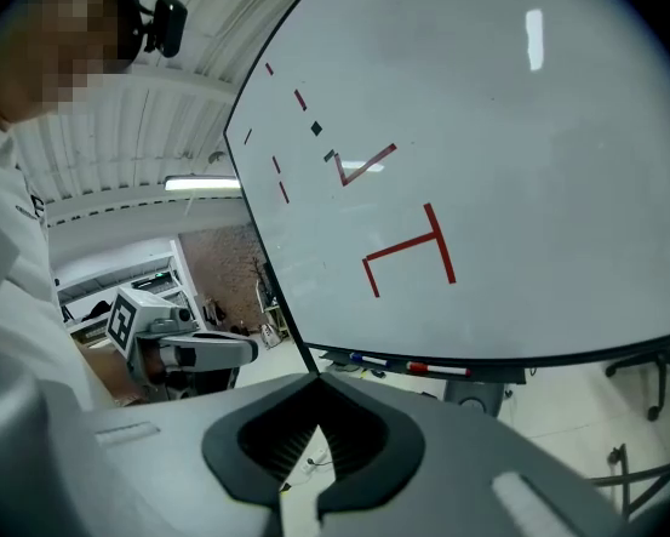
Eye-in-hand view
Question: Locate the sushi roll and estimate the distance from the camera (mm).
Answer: I can't spot any sushi roll.

Question: Nearer to camera: pixel (262, 289), or pixel (248, 316)? Tell me briefly.
Answer: Pixel (262, 289), I think.

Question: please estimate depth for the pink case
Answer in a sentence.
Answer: I don't see the pink case anywhere in the frame.

Question: Of the two, pixel (219, 233) and the blue-capped marker, which one is farther back? Tell me briefly.
Answer: Pixel (219, 233).

Question: Measure how far pixel (164, 176) and pixel (291, 245) are from each other. Tell me briefly.
Answer: Looks like 2520 millimeters.

